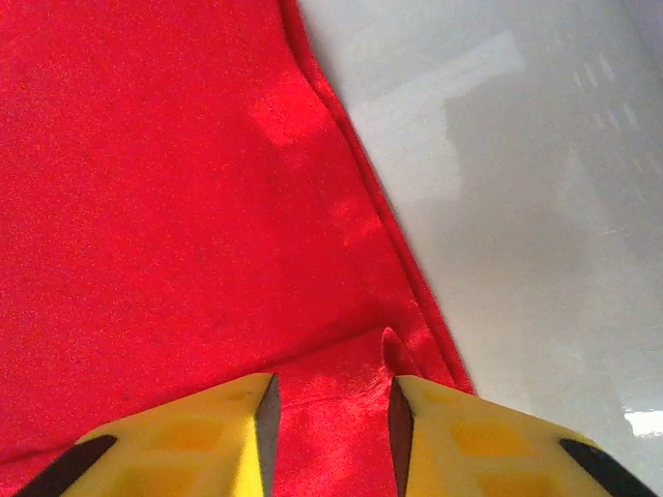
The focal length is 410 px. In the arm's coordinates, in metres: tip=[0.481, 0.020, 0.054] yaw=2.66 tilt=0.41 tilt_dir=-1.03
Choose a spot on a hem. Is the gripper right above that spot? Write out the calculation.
Hem: at (399, 352)
Spot straight below the gripper: (373, 331)
Offset right in the picture ≈ 0.009 m
Offset up in the picture ≈ -0.006 m
Picture right, in the arm's axes = (cos(yaw), sin(yaw)) = (cos(2.66), sin(2.66)) = (-0.886, 0.463)
Picture up, in the arm's axes = (-sin(yaw), cos(yaw)) = (-0.463, -0.886)
Move = offset right × picture right + offset up × picture up = 0.009 × (-0.886, 0.463) + (-0.006) × (-0.463, -0.886) = (-0.005, 0.009) m
Target = tip + move = (0.481, 0.020) + (-0.005, 0.009) = (0.476, 0.029) m
Length of the move = √((-0.005)² + 0.009²) = 0.010 m
Lined up (within 0.02 m)? 0.010 < 0.02, so yes
